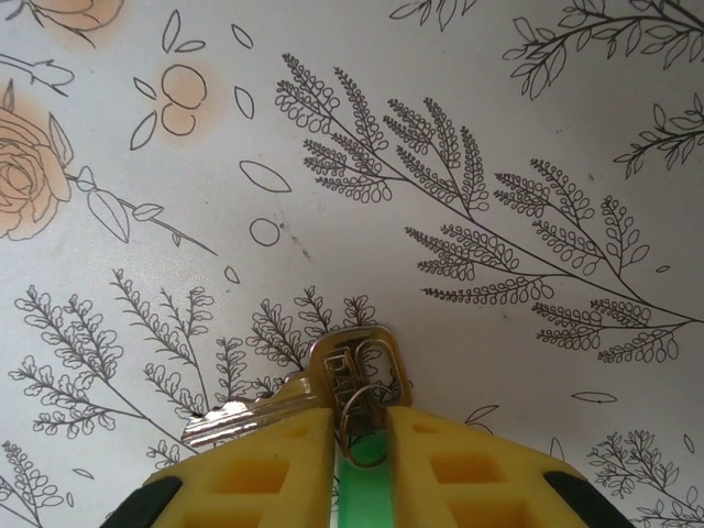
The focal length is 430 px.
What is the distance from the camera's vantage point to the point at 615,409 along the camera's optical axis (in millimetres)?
102

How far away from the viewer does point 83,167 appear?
0.283 ft

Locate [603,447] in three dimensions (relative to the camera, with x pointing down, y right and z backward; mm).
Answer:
(45, 61, -104)

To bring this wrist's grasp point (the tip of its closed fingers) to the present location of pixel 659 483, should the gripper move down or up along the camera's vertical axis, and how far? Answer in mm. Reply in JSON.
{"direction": "down", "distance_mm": 19}

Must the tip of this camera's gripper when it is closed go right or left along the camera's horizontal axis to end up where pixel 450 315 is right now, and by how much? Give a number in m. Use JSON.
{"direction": "right", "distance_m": 0.020}

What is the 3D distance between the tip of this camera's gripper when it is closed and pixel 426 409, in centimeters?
1.7

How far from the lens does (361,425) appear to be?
0.327 feet

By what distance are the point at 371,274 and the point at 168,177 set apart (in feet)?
0.152

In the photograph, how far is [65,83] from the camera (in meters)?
0.083

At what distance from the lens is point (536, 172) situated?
0.090 m

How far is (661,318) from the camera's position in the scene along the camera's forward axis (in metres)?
0.097

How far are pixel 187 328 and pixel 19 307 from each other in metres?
0.036

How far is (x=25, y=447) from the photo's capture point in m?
0.098

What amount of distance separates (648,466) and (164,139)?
0.136m

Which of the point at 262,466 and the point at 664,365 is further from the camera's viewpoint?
the point at 664,365

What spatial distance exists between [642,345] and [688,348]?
11 mm

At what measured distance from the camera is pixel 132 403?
0.318ft

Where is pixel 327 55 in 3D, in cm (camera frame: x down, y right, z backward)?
(-4.1, -0.5, -8.4)

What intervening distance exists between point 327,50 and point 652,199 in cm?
7.6

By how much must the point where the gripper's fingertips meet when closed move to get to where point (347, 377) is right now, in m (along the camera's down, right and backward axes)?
(-0.010, -0.003, -0.003)

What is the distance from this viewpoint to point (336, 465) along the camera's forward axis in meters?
0.099

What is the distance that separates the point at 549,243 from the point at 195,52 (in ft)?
0.271

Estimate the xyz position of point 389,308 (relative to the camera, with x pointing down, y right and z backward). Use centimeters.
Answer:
(1.0, 0.8, -9.5)

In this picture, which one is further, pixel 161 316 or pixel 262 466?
pixel 161 316
